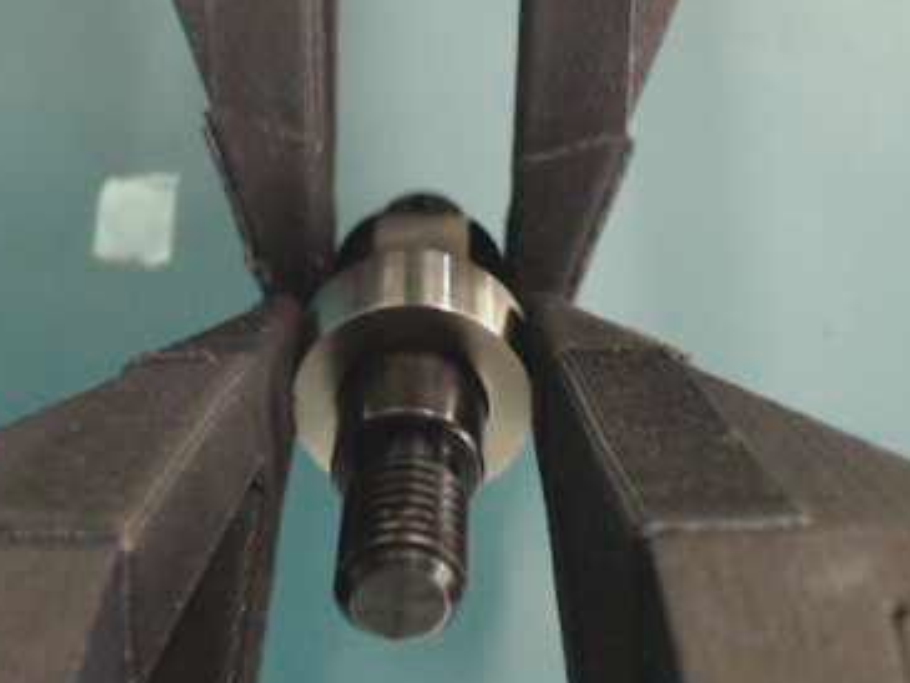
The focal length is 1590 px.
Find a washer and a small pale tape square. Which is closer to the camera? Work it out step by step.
Washer: at (407, 330), depth ≈ 15.1 cm
Small pale tape square: at (135, 218), depth ≈ 20.5 cm
Compare the depths: 15.1 < 20.5
Closer to the camera: washer
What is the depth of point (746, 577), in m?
0.079
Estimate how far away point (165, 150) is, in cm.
21.1
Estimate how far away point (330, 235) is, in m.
0.159
